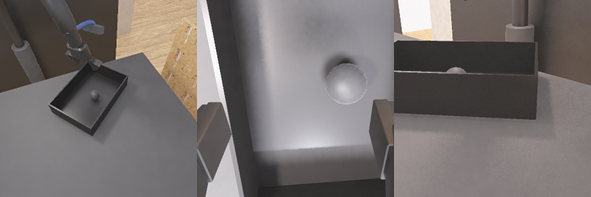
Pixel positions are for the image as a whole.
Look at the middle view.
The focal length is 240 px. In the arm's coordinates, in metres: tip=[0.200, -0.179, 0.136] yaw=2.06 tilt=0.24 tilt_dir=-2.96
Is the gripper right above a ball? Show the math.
Ball: at (346, 84)
Where the gripper would land: (299, 52)
Error right in the image ≈ 0.042 m
Error up in the image ≈ -0.021 m
Image right, in the arm's axes = (cos(yaw), sin(yaw)) = (cos(2.06), sin(2.06)) = (-0.470, 0.883)
Image up, in the arm's axes = (-sin(yaw), cos(yaw)) = (-0.883, -0.470)
Move = error right × image right + error up × image up = 0.042 × (-0.470, 0.883) + (-0.021) × (-0.883, -0.470) = (-0.001, 0.047) m
Target = tip + move = (0.200, -0.179) + (-0.001, 0.047) = (0.199, -0.132) m
Distance to move = √((-0.001)² + 0.047²) = 0.047 m
Lined up (within 0.02 m)? 0.047 ≥ 0.02, so no
